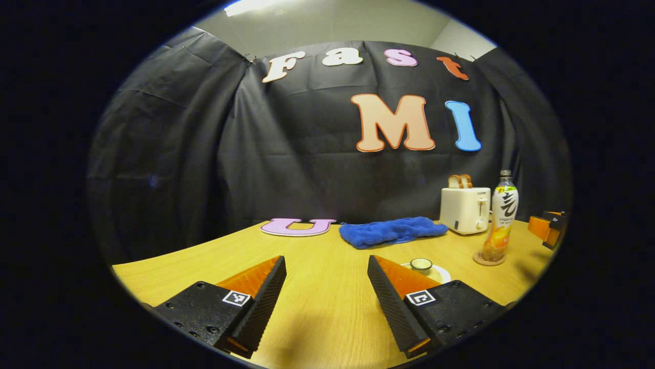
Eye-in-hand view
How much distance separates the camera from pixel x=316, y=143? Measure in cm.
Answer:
It's about 74.5cm away.
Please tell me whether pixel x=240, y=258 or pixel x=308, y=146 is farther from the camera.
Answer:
I think pixel x=308, y=146.
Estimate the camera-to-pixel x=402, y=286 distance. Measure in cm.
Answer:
The camera is 8.0cm from pixel x=402, y=286.
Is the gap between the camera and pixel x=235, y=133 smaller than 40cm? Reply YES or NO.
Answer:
NO
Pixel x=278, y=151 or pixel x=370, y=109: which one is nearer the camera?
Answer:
Pixel x=370, y=109 sits closer.
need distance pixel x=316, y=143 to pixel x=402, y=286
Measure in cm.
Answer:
Around 74.0cm, point to point.
